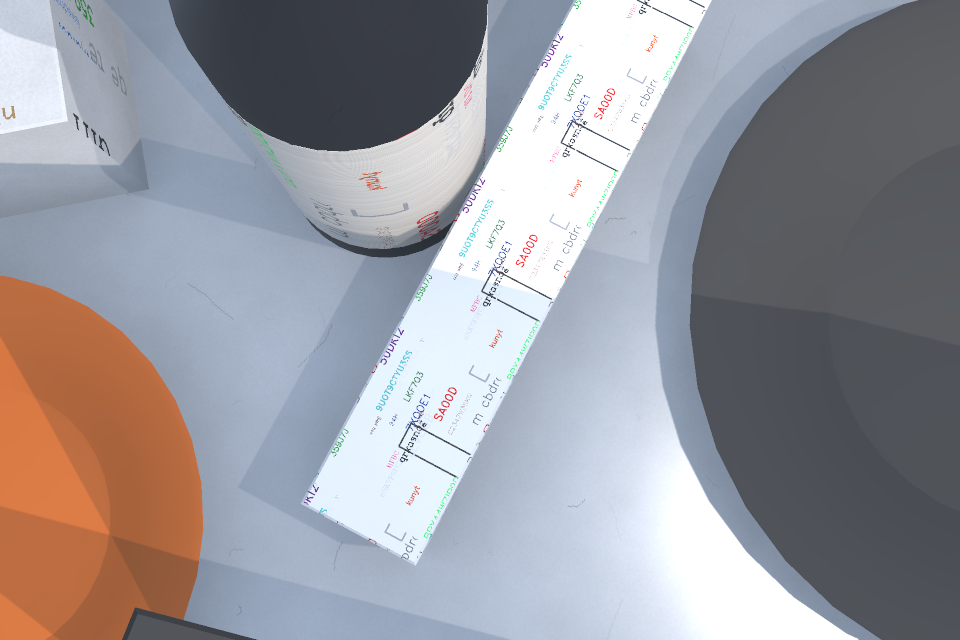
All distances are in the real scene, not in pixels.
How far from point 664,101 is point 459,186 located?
0.317 feet

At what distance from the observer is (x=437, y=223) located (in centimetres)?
33.0

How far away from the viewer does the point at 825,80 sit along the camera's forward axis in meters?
0.35

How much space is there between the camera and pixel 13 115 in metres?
0.29

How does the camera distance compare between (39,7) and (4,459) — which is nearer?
(39,7)

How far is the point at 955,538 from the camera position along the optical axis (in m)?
0.34

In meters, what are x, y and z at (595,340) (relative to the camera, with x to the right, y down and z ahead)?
(0.040, 0.007, 0.352)

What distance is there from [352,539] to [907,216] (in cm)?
22.0

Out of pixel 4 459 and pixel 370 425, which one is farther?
pixel 4 459

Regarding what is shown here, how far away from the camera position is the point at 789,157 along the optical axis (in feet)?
1.14

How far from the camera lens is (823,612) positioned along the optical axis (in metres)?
0.34

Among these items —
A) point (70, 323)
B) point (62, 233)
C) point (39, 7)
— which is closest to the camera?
point (39, 7)

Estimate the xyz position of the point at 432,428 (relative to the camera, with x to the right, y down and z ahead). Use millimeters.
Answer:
(-14, 32, 300)

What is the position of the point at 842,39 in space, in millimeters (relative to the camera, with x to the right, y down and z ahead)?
(123, -96, 349)

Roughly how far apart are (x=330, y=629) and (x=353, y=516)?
6.4cm

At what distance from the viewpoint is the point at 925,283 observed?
0.35 meters

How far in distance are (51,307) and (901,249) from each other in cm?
28.6

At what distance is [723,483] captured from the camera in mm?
346

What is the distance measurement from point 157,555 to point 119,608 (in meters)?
0.02

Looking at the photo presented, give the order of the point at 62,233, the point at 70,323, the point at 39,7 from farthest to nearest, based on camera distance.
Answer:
the point at 62,233 → the point at 70,323 → the point at 39,7

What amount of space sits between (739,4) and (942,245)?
111 millimetres

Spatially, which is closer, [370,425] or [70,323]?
[370,425]

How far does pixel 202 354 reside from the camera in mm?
351
